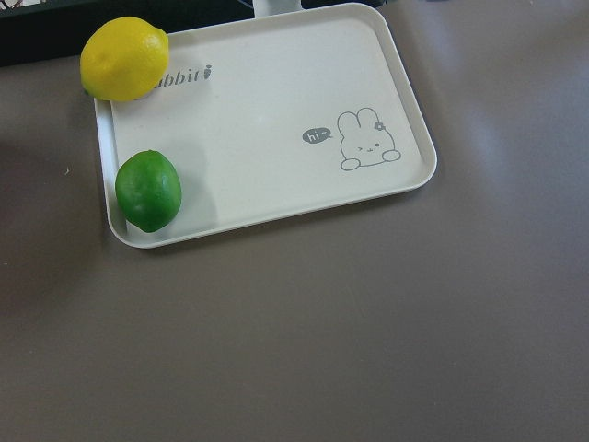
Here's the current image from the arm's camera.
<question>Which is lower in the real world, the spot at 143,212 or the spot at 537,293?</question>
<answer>The one that's lower is the spot at 537,293.</answer>
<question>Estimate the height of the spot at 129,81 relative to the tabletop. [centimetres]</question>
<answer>Relative to the tabletop, the height of the spot at 129,81 is 3.9 centimetres.</answer>
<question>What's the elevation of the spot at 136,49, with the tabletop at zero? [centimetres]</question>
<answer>Measured up from the tabletop, the spot at 136,49 is at 5.5 centimetres.</answer>
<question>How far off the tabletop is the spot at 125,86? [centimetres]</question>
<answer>The spot at 125,86 is 3.6 centimetres above the tabletop.</answer>
